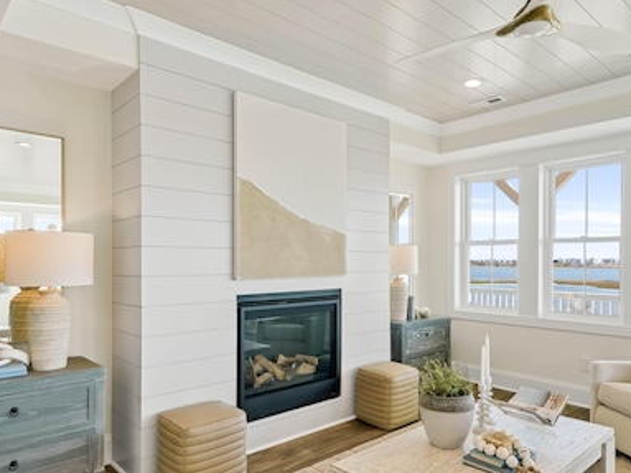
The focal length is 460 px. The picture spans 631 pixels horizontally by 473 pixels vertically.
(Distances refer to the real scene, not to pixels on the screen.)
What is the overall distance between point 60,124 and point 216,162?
0.94m

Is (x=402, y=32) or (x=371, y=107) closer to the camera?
(x=402, y=32)

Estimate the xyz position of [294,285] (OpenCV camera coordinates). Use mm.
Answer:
(-143, 374, 3445)

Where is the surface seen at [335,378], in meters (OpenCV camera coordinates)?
(0.17, 1.14, 3.63)

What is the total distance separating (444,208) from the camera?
5212 mm

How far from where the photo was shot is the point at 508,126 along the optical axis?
4.20 meters

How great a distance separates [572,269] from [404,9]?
2.97m

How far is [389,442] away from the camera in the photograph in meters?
2.14

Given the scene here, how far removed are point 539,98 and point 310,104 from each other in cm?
199

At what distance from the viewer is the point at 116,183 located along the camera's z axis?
10.2ft

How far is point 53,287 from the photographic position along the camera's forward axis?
9.10 ft

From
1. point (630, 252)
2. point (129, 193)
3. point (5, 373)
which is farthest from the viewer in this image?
point (630, 252)

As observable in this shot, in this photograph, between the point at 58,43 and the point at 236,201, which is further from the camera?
the point at 236,201

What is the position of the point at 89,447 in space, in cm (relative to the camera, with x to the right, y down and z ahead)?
(-119, 114, 254)

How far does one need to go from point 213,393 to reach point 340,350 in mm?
1096

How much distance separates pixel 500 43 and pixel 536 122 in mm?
1352

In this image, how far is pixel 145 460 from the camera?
8.86 ft

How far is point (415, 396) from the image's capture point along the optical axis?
363 cm

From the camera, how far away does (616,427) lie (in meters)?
2.75

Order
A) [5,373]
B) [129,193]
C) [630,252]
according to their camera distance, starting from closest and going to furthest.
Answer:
[5,373] → [129,193] → [630,252]

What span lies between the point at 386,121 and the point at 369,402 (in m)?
2.42

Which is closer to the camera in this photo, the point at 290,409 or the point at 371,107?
the point at 290,409

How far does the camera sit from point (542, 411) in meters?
2.26
